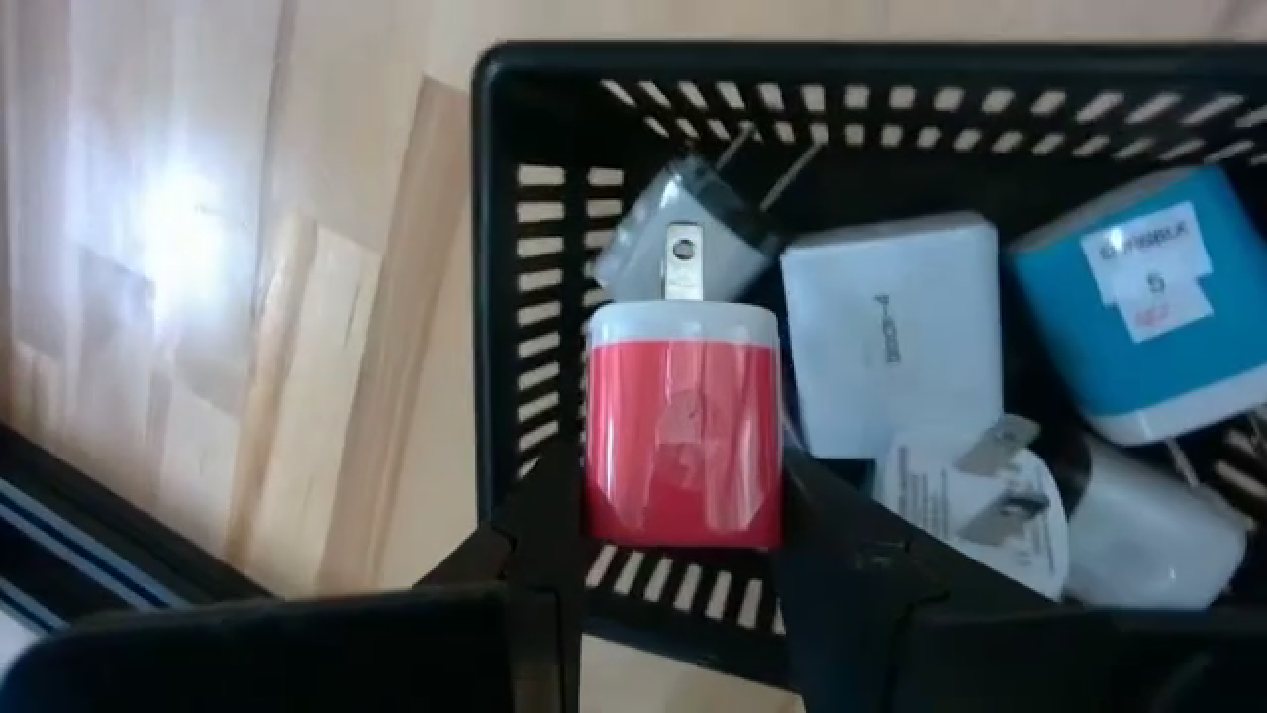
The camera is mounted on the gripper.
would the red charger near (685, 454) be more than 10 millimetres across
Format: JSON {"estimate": true}
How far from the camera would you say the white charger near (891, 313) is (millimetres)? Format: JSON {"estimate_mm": 108}
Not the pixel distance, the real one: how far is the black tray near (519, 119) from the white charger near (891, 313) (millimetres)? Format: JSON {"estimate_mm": 72}
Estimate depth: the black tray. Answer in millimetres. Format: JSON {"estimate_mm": 112}
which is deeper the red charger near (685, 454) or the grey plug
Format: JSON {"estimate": "grey plug"}
